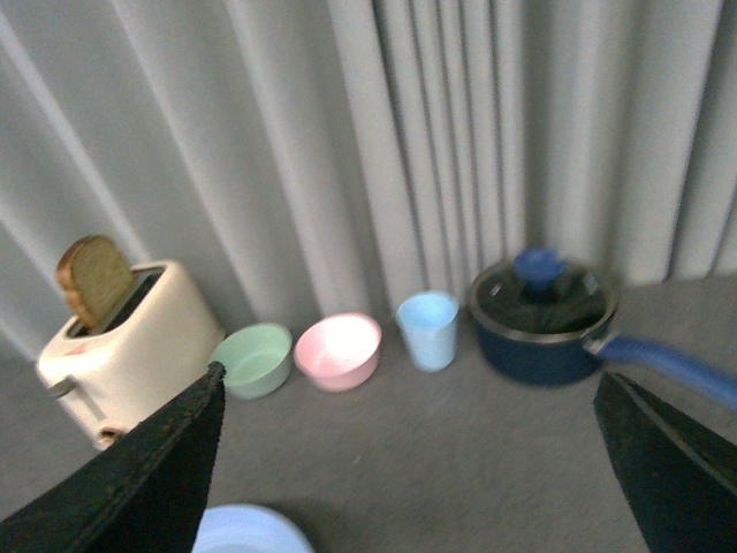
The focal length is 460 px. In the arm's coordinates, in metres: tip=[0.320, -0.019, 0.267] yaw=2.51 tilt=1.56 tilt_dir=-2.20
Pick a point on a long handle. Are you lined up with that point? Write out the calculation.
Long handle: pixel (676, 365)
Where the gripper would land if it went straight down: below the image
Offset right in the image ~ 0.224 m
Offset up in the image ~ 0.251 m
Image right, in the arm's axes = (cos(yaw), sin(yaw)) = (cos(2.51), sin(2.51)) = (-0.807, 0.590)
Image up, in the arm's axes = (-sin(yaw), cos(yaw)) = (-0.590, -0.807)
Move = offset right * image right + offset up * image up = 0.224 * (-0.807, 0.590) + 0.251 * (-0.590, -0.807) = (-0.329, -0.070) m
Target = tip + move = (0.320, -0.019) + (-0.329, -0.070) = (-0.009, -0.089) m
Distance to move = sqrt((-0.329)**2 + (-0.070)**2) = 0.336 m
Lined up (within 0.02 m)? 0.336 >= 0.02, so no
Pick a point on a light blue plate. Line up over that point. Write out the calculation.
Light blue plate: pixel (232, 529)
Where the gripper would land if it went straight down: below the image
Offset right in the image ~ -0.216 m
Offset up in the image ~ 0.180 m
Image right, in the arm's axes = (cos(yaw), sin(yaw)) = (cos(2.51), sin(2.51)) = (-0.807, 0.590)
Image up, in the arm's axes = (-sin(yaw), cos(yaw)) = (-0.590, -0.807)
Move = offset right * image right + offset up * image up = -0.216 * (-0.807, 0.590) + 0.180 * (-0.590, -0.807) = (0.068, -0.273) m
Target = tip + move = (0.320, -0.019) + (0.068, -0.273) = (0.388, -0.292) m
Distance to move = sqrt(0.068**2 + (-0.273)**2) = 0.281 m
Lined up already (within 0.02 m)? 0.281 >= 0.02, so no
